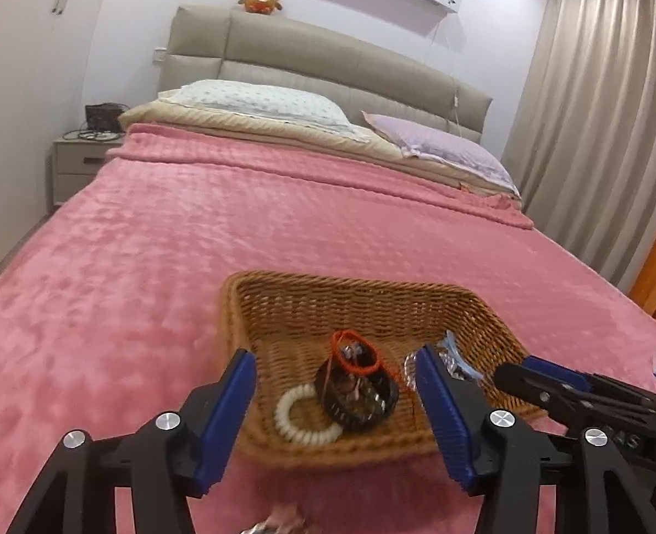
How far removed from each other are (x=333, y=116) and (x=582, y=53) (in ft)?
6.249

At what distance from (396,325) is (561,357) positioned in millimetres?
306

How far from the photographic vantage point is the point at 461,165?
134.7 centimetres

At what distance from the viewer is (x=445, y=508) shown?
7.79 inches

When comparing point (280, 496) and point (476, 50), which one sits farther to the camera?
point (476, 50)

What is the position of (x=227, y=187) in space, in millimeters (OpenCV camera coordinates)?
(-221, -175, 713)

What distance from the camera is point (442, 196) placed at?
4.084ft

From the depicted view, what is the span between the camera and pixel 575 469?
58 millimetres

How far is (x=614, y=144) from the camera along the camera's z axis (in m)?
1.346

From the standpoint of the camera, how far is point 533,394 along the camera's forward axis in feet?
0.521

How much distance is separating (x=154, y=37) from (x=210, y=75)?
49.3 centimetres

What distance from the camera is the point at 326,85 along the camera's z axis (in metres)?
1.543

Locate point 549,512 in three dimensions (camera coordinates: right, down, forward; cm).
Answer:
(19.4, 21.8, 19.1)

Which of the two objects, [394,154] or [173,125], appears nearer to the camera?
[173,125]

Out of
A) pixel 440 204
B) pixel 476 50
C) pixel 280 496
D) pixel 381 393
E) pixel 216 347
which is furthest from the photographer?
pixel 476 50

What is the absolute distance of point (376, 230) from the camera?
0.694 metres

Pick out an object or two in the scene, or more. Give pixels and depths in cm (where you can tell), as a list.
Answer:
- black bracelet [356, 401]
- red cord bracelet [354, 354]
- pink cover [171, 247]: 42.8 cm
- wicker basket [281, 302]: 32.2 cm
- nightstand [81, 163]: 122.7 cm
- blue clip [467, 368]: 31.1 cm

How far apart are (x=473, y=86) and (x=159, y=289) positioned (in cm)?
216.8
